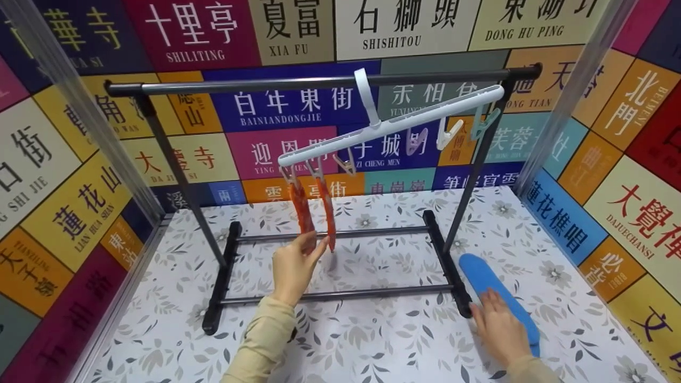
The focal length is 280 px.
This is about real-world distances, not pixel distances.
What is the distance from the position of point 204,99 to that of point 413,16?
1.735ft

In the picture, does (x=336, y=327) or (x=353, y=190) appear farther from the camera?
(x=353, y=190)

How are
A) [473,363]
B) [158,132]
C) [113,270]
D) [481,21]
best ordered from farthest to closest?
[113,270]
[481,21]
[473,363]
[158,132]

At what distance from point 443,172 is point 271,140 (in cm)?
55.5

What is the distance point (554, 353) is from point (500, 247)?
26.8 centimetres

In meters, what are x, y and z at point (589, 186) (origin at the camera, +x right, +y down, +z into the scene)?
(0.659, -0.025, 0.722)

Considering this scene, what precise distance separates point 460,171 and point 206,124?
0.785m

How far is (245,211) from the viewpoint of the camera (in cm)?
92.1

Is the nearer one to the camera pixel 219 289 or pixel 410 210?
pixel 219 289

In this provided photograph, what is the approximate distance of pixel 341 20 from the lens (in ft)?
1.934

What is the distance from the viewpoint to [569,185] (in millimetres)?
781

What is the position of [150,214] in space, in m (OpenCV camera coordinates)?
(-0.604, 0.060, 0.924)

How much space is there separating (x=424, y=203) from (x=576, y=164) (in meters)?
0.406

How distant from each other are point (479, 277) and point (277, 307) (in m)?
0.517

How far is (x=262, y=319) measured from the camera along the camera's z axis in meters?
0.432

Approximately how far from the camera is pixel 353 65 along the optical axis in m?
0.657

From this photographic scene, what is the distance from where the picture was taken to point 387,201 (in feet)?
3.023

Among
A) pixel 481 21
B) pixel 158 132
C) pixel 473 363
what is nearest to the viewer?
pixel 158 132

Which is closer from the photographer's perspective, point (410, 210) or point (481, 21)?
point (481, 21)

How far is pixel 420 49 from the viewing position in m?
0.653

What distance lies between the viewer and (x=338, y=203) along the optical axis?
92.2cm

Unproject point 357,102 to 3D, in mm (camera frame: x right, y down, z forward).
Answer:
(62, -247, 741)

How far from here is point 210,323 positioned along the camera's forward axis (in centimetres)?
61.5
